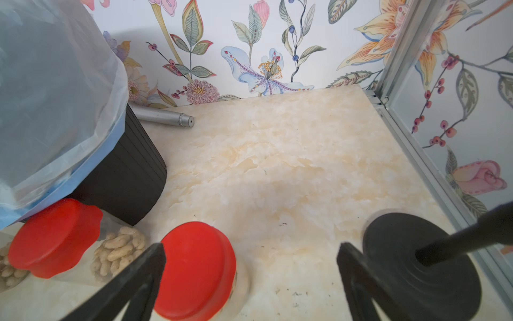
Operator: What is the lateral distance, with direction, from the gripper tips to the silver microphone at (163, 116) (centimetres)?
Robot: left 21.9
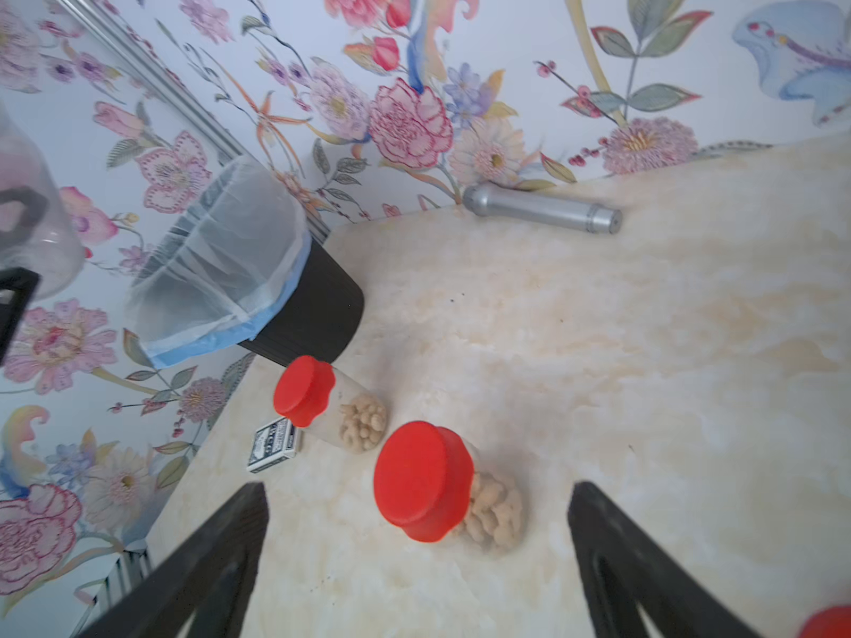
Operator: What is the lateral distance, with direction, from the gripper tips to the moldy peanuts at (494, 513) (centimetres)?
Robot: right 6.2
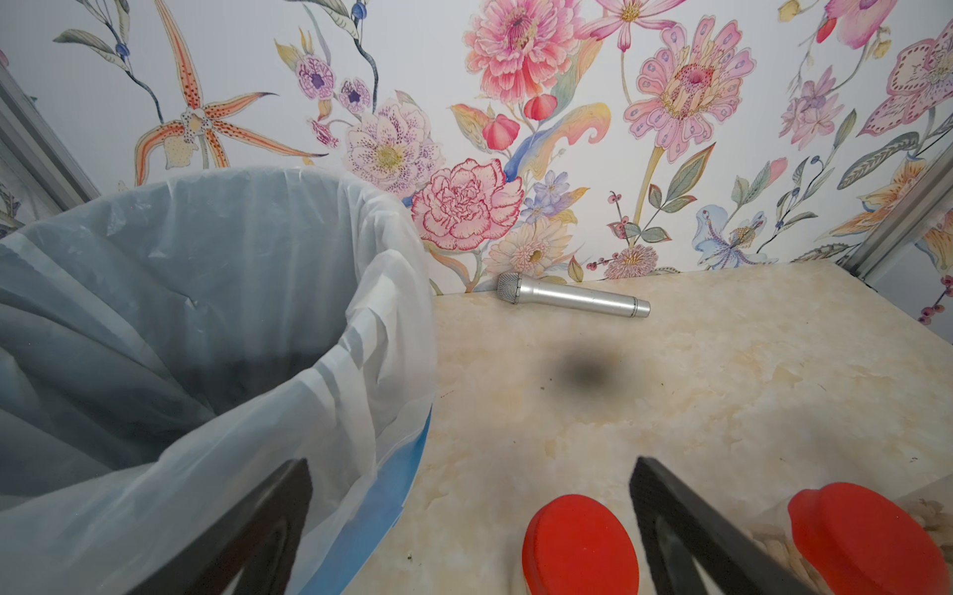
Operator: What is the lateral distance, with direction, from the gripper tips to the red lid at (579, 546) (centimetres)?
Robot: right 6.9
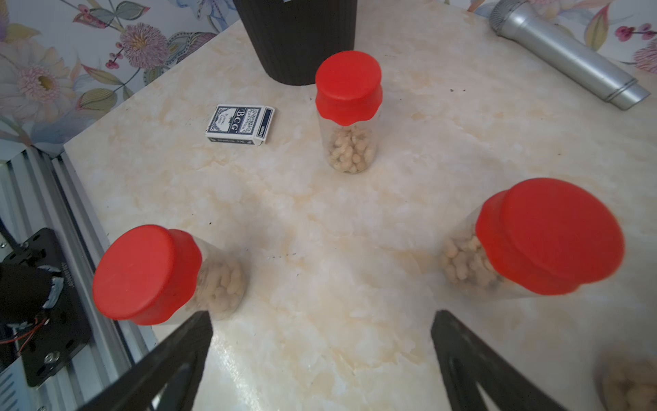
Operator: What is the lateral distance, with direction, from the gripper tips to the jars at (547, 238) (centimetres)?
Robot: right 13.8
